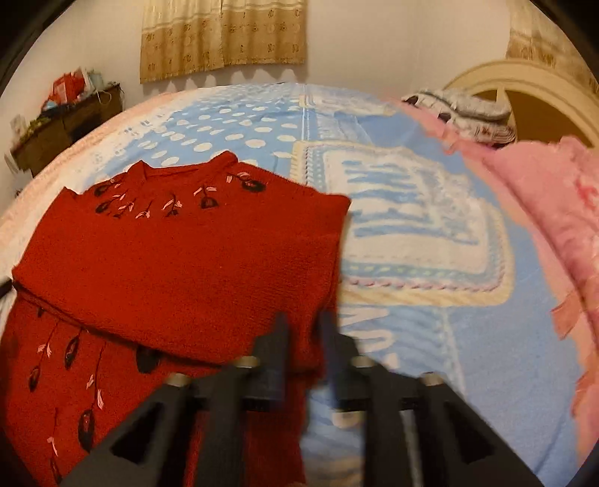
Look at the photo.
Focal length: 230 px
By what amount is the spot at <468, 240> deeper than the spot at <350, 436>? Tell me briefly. Close to 11.3 cm.
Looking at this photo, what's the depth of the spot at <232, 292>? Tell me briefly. Maybe 13.5 cm.
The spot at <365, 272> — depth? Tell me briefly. It's 18.0 cm away.
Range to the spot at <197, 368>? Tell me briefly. I'd estimate 11.1 cm.
